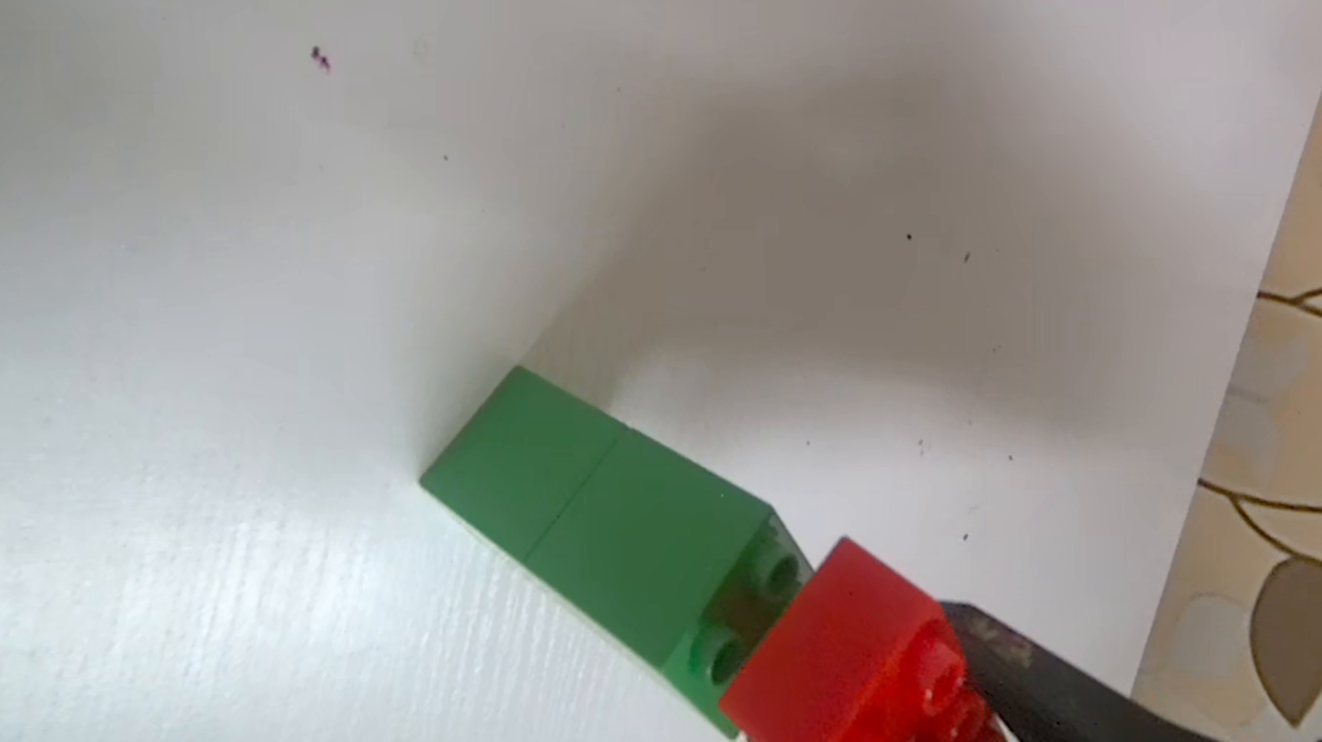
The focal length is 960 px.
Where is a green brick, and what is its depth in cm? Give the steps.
Position in the image: (657, 546)
Opposite edges: (578, 606), (694, 464)
Size in the image = sqrt((694 - 578)**2 + (606 - 464)**2) = 183 px
Actual size ~ 3.1 cm
Distance = focal length * actual size / size in the image = 960 * 3.1 / 183 = 16.3 cm
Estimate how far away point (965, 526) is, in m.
0.40
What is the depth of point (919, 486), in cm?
35.8
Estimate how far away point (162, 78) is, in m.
0.14
